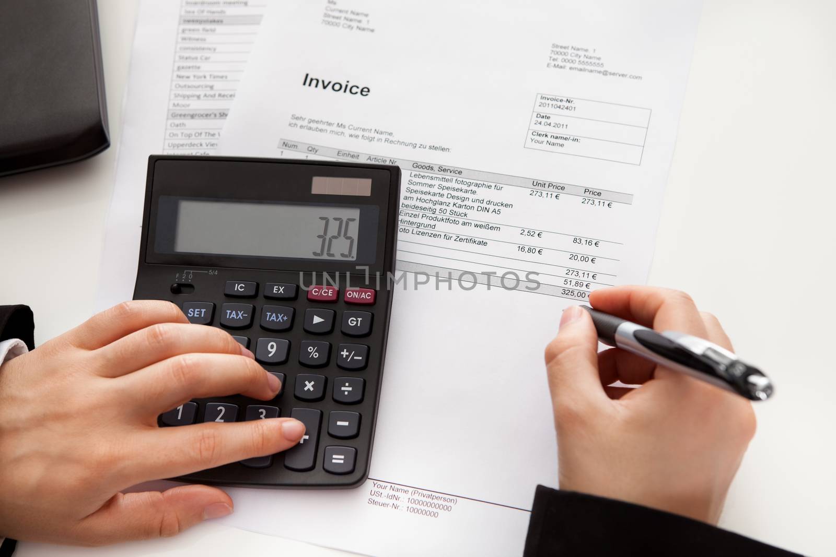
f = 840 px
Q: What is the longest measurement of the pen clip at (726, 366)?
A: 42mm.
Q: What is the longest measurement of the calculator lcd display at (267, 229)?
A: 84mm.
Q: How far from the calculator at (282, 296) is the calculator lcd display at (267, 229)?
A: 34mm.
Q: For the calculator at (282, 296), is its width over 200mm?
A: No.
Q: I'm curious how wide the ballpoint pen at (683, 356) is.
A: 13mm.
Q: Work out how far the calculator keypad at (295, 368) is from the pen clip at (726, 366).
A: 181mm.
